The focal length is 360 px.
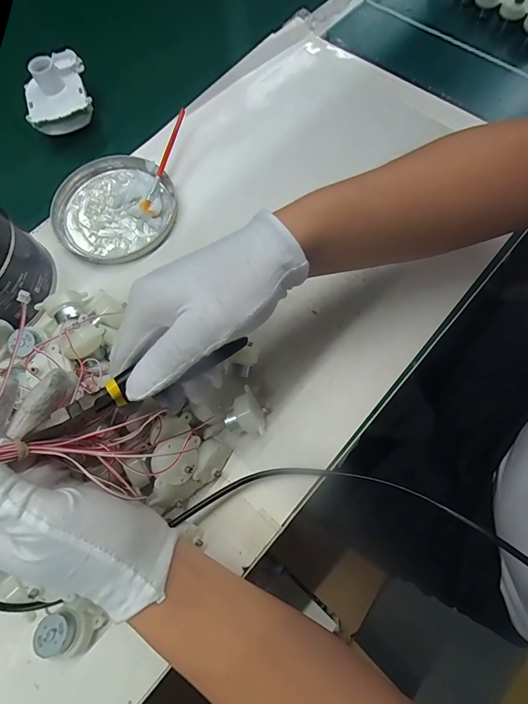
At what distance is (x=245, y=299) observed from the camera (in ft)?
0.641

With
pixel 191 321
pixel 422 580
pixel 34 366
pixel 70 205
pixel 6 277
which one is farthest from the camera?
pixel 422 580

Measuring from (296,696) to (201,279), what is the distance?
24.7 cm

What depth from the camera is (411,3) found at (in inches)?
16.77

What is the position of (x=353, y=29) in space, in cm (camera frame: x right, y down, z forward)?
(13.0, -46.8, 51.7)

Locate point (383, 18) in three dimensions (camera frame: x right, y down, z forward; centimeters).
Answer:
(15.9, -44.4, 47.5)

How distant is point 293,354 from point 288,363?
1.1 cm

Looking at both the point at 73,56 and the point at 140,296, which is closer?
the point at 140,296

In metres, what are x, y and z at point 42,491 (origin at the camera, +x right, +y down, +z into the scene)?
(-0.114, 0.071, 0.183)

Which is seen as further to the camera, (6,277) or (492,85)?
(492,85)

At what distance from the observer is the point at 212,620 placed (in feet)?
0.673

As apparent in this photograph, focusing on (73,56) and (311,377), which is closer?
(311,377)

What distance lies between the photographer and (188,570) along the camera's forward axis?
0.218 metres

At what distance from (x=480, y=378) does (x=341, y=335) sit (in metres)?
0.269

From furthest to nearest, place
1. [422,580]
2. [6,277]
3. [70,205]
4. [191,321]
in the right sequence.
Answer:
[422,580] > [70,205] > [6,277] > [191,321]

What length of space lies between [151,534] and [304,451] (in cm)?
13.6

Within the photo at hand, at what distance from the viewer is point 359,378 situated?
32.3cm

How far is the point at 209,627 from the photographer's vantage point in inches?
8.03

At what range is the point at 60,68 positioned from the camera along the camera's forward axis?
40.7 centimetres

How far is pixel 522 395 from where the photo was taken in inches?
17.84

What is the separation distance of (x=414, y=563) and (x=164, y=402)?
386 millimetres

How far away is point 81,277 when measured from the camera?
0.358 metres

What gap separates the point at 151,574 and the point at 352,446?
0.581 feet
